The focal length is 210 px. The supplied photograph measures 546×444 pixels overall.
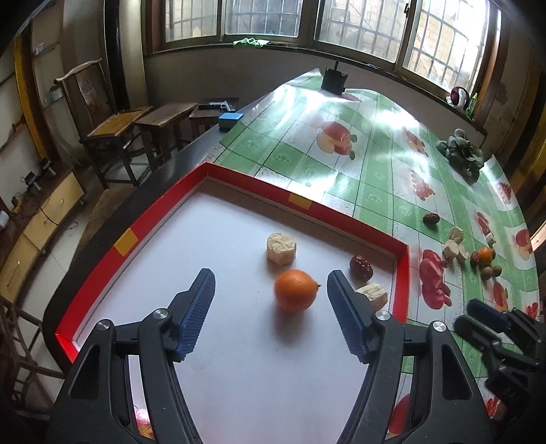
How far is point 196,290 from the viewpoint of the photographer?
0.301 ft

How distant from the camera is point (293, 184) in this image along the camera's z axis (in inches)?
11.15

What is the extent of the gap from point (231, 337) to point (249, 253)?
8.2cm

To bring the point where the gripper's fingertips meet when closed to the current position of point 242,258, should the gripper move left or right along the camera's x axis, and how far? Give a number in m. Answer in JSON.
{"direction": "left", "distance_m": 0.026}

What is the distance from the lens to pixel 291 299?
146mm

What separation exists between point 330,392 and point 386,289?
119 millimetres

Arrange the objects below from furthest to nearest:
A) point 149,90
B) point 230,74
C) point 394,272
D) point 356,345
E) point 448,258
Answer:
1. point 149,90
2. point 230,74
3. point 448,258
4. point 394,272
5. point 356,345

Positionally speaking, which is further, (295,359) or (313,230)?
(313,230)

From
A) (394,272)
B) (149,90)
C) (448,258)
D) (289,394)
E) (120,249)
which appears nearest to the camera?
(289,394)

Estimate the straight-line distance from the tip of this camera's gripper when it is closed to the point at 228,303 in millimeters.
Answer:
61

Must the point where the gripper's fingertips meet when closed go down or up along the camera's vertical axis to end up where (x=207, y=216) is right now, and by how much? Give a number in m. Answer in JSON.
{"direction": "up", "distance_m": 0.042}

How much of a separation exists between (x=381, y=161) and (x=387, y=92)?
3.423 ft

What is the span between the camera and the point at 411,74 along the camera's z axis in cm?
86.6

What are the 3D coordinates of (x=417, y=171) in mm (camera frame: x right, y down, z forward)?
(306, -109, 353)

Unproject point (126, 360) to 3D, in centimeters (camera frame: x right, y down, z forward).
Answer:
(-6.1, 5.8, 5.9)

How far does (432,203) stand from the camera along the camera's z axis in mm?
292

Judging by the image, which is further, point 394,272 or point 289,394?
point 394,272

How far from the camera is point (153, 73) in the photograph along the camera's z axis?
1.237 meters

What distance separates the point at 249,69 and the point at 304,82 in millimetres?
998

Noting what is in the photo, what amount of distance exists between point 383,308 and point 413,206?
0.196m

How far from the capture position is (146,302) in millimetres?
155

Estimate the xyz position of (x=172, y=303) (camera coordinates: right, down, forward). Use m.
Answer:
(-0.043, 0.036, 0.081)

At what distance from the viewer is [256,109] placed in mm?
336

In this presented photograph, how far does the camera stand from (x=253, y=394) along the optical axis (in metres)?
0.120

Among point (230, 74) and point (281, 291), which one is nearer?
point (281, 291)

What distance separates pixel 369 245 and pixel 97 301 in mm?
292

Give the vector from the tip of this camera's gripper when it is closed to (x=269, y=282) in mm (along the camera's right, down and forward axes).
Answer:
(0, 18, 52)
